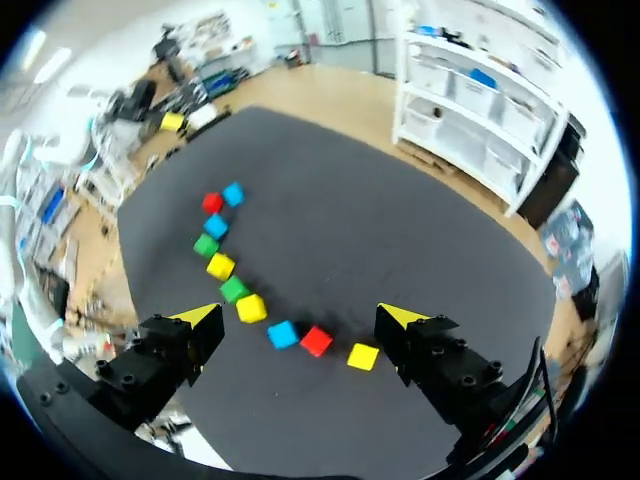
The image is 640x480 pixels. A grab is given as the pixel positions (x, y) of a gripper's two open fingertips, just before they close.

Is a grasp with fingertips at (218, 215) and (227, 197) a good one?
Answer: No

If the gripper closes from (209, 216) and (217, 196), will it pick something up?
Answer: Yes

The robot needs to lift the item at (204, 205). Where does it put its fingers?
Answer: [[211, 216], [223, 196]]

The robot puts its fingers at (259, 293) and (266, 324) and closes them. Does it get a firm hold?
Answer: Yes

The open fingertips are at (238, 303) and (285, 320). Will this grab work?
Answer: No

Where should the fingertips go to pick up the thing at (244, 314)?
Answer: [[240, 325], [268, 296]]

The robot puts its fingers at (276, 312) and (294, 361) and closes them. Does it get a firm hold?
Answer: Yes

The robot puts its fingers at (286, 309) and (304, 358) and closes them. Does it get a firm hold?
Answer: No

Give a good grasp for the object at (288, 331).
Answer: [[269, 343], [304, 328]]

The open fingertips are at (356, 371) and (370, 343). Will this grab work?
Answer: Yes

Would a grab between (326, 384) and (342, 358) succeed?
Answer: No

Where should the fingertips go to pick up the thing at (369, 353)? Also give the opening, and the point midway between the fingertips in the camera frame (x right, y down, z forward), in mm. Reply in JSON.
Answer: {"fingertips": [[343, 350], [379, 361]], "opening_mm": 54, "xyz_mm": [74, 168, 247]}

